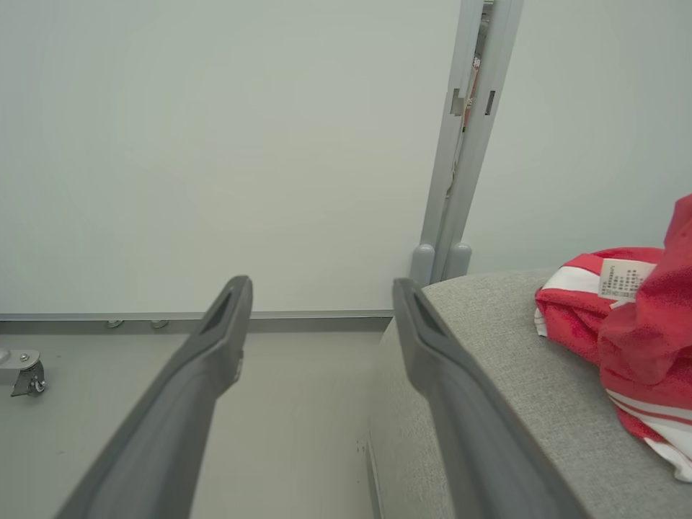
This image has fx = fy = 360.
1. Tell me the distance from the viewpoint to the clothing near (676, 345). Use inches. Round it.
8 inches.
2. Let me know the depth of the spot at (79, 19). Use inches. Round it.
16 inches.
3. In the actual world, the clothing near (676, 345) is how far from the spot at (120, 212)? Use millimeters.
668 millimeters.
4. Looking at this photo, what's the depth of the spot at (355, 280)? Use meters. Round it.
0.68 meters.
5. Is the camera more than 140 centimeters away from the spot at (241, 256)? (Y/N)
N.
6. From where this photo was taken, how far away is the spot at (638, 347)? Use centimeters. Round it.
21 centimeters.
